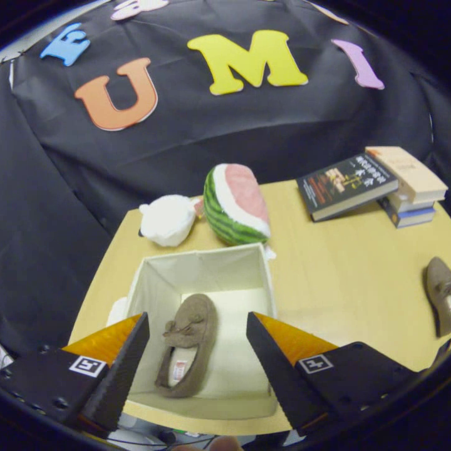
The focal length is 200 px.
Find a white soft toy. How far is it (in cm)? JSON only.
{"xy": [167, 218], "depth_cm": 49.2}
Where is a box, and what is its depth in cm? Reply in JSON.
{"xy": [156, 279], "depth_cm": 30.9}
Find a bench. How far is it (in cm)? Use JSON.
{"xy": [347, 282], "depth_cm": 31.2}
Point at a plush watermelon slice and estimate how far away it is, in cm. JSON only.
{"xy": [234, 203], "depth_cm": 41.5}
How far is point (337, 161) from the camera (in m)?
0.63
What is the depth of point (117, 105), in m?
0.56
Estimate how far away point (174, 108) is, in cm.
57.7
